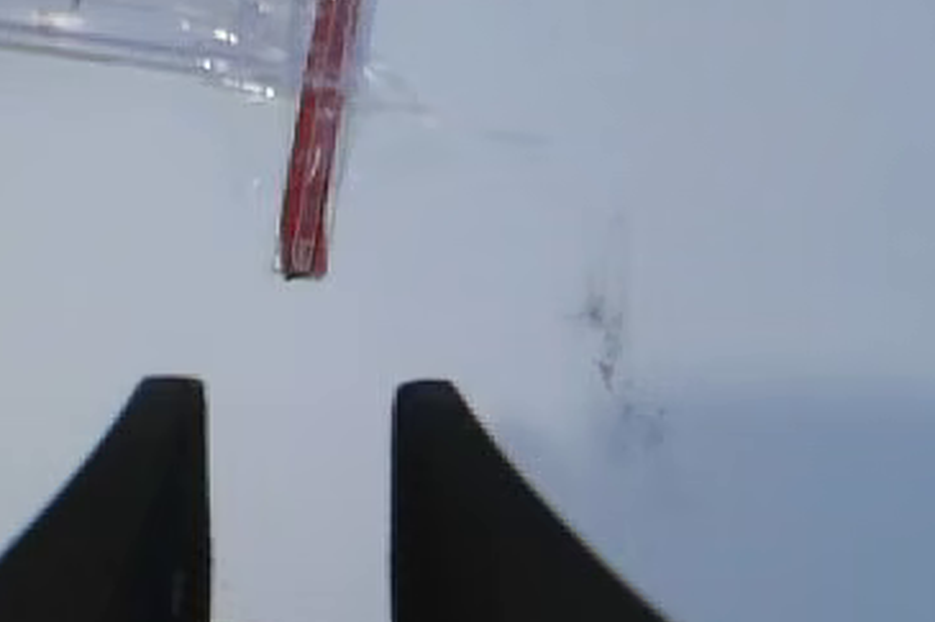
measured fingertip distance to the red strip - 20.6 centimetres
